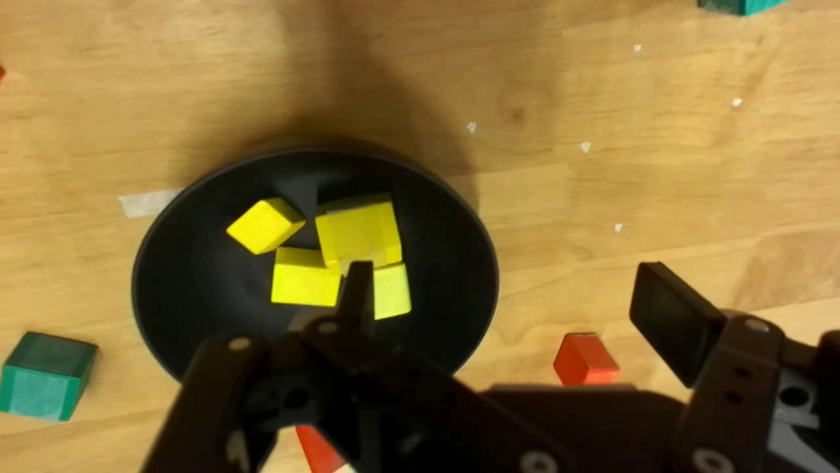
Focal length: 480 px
If you scatter-plot the objects' pixel coordinates on matplotlib's default y-up axes without inverting them, which of the golden-yellow cube near [392, 297] or the warm yellow cube near [270, 222] is plotted lower?
The warm yellow cube
Would nudging the camera rightward bring the red block near [585, 363] closer to the middle of the view?
Yes
To tow the warm yellow cube near [270, 222] toward the nearer side edge of the picture, do you pull it left?
Yes
